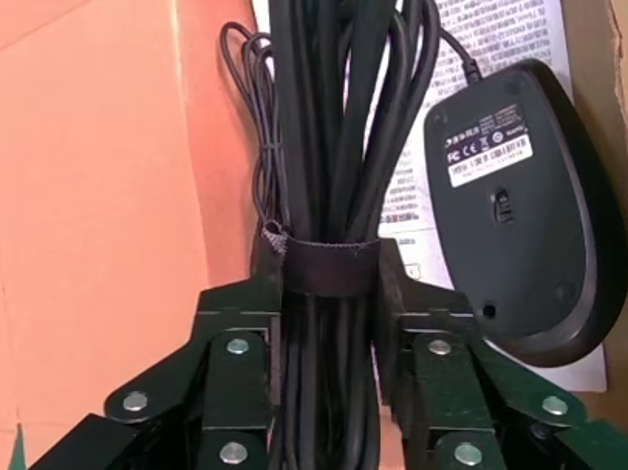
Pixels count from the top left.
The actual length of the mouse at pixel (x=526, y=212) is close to 10.1 centimetres.
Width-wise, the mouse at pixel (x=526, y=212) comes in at 6.1 centimetres.
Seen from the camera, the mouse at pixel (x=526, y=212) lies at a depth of 22.8 centimetres.
